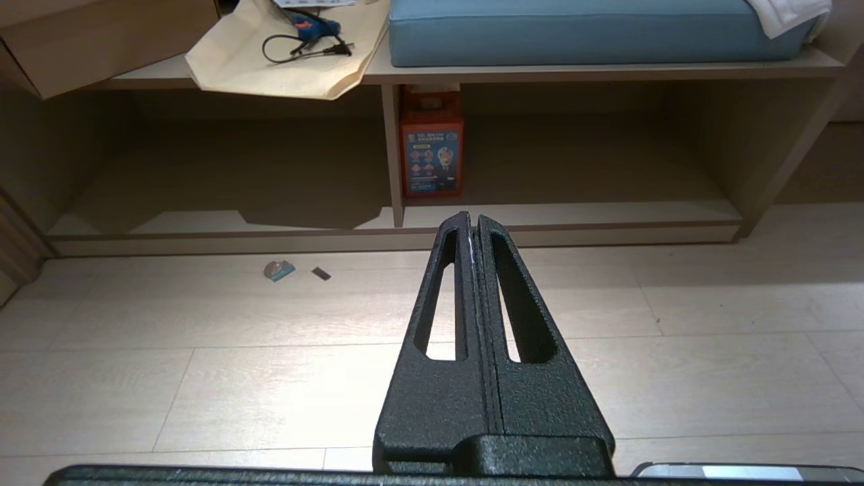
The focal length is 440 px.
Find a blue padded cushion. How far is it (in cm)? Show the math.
Position in the image: (573, 30)
Opposite edges: (389, 34), (821, 34)
Size in pixels = 821 - 389 = 432 px
Physical size ≈ 77.2 cm
Depth = focal length · physical size / size in pixels = 440 · 77.2 / 432 = 78.6 cm
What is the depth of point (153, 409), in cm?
76.4
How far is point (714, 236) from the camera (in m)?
1.02
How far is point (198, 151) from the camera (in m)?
1.19
